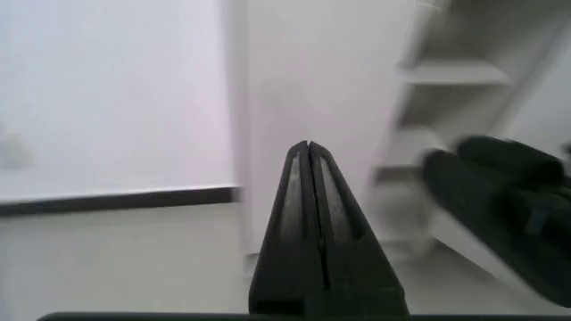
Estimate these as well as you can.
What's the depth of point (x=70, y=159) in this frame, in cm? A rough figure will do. 75 cm.
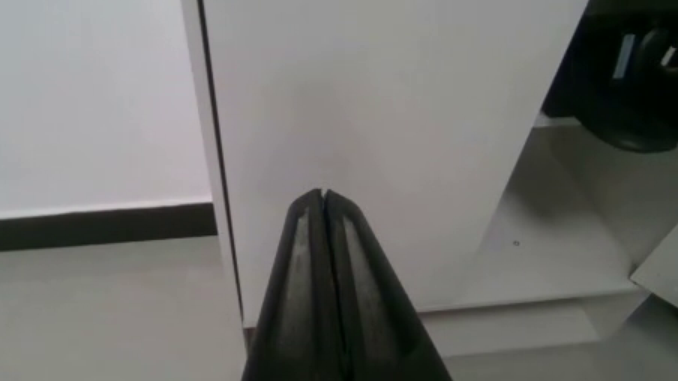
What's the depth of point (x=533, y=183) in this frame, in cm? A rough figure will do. 70 cm.
